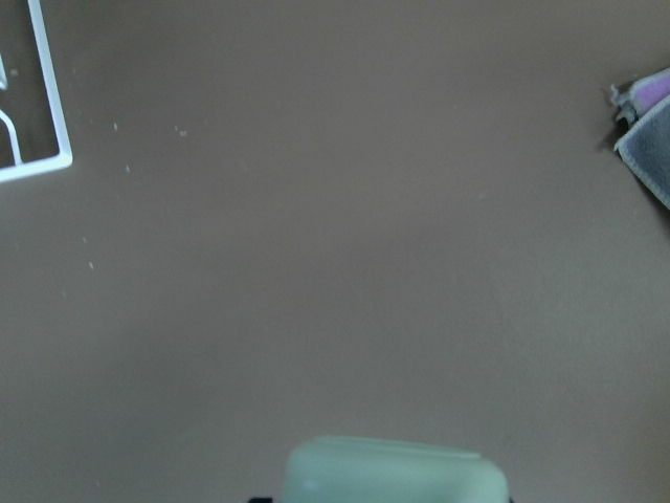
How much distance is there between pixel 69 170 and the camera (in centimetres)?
30.5

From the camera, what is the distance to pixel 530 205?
33.4 cm

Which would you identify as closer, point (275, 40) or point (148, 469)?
point (148, 469)

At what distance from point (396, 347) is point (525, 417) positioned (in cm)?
9.7

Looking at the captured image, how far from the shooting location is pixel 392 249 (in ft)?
1.05

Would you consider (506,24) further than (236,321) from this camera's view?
Yes

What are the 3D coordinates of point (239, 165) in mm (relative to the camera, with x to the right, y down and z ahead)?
(-64, -56, 317)

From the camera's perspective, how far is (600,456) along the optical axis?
1.051 feet

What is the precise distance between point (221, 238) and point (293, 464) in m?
0.22

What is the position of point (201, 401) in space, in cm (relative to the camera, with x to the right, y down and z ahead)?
(-8.3, 9.4, 29.9)

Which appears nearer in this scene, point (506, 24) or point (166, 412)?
point (166, 412)

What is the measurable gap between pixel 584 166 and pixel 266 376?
0.26 m

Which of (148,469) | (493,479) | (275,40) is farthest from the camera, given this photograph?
(275,40)

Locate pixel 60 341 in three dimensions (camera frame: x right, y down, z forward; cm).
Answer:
(-16.8, 5.5, 29.4)

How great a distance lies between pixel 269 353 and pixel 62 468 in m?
0.14

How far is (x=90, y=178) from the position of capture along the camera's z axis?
306 mm

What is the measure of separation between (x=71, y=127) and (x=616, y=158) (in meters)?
0.37

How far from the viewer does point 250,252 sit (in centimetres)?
31.2

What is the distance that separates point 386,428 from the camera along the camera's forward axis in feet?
1.01

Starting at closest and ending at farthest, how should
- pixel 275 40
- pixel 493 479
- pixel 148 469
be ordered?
pixel 493 479
pixel 148 469
pixel 275 40

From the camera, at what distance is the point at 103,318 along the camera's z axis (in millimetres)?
298

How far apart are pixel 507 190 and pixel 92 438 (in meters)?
0.31

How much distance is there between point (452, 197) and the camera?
12.97 inches
